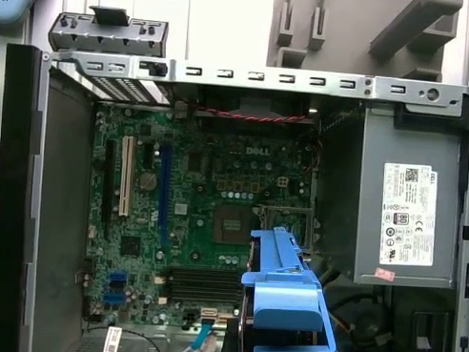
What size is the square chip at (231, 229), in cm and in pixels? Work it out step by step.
Real size: about 4.3 cm
Edges: (230, 244), (233, 205)
Size in pixels = sqrt((233 - 230)^2 + (244 - 205)^2) = 39 px
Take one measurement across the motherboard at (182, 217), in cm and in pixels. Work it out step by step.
Real size: about 24.3 cm
Edges: (89, 212), (313, 226)
Size in pixels = sqrt((313 - 89)^2 + (226 - 212)^2) = 224 px
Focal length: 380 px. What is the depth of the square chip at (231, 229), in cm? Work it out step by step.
Depth = focal length * real size / size in pixels = 380 * 4.3 / 39 = 41.9 cm
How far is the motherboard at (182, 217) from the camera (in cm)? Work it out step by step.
Depth = focal length * real size / size in pixels = 380 * 24.3 / 224 = 41.2 cm
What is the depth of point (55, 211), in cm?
33.9
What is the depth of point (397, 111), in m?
0.282
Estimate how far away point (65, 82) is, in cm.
33.6
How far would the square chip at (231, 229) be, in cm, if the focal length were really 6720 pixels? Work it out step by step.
Depth = focal length * real size / size in pixels = 6720 * 4.3 / 39 = 740.9 cm
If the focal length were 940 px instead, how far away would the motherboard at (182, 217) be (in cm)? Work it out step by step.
Depth = focal length * real size / size in pixels = 940 * 24.3 / 224 = 102.0 cm
